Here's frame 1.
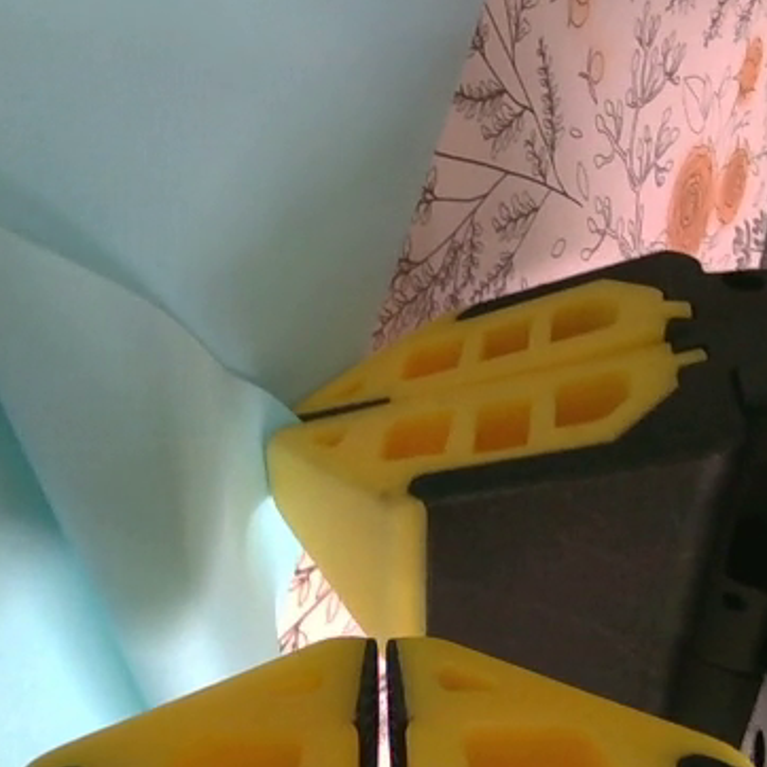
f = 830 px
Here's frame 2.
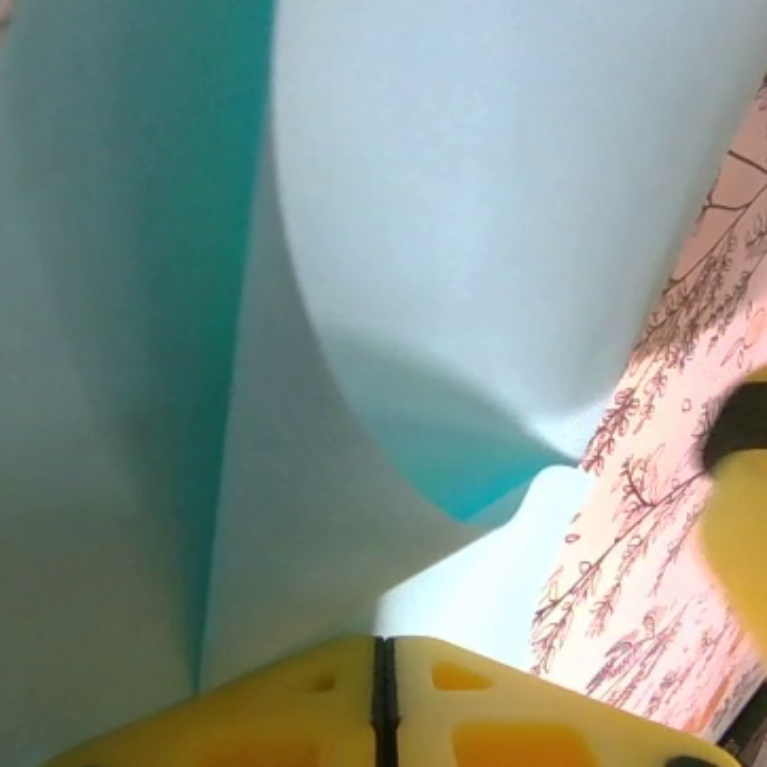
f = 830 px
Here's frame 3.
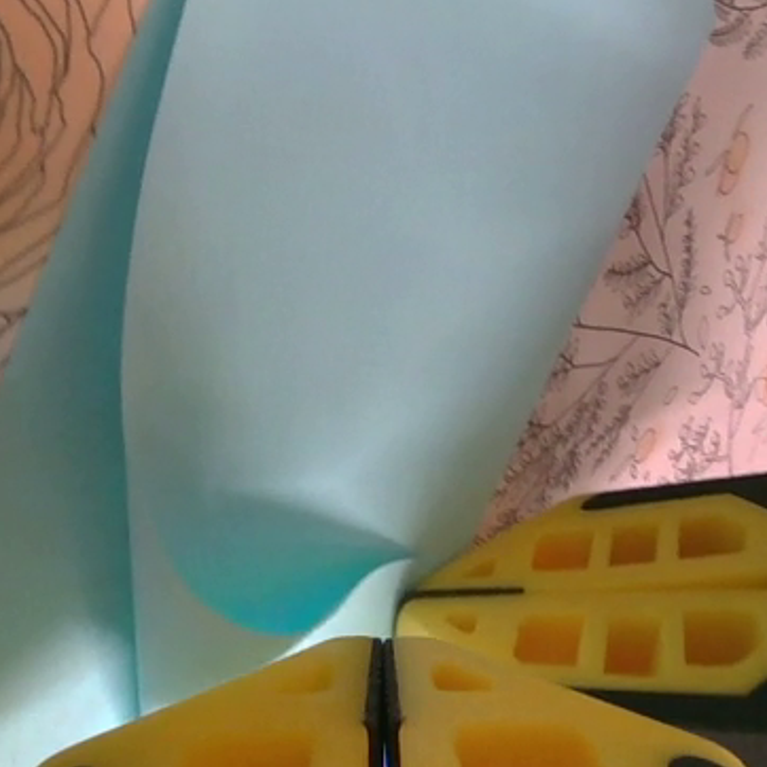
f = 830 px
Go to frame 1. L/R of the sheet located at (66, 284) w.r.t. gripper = left
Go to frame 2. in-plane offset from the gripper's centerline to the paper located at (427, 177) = right 0.3 cm and up 5.6 cm
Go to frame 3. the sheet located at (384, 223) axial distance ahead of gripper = 3.5 cm
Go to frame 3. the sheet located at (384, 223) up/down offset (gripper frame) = up 4.2 cm
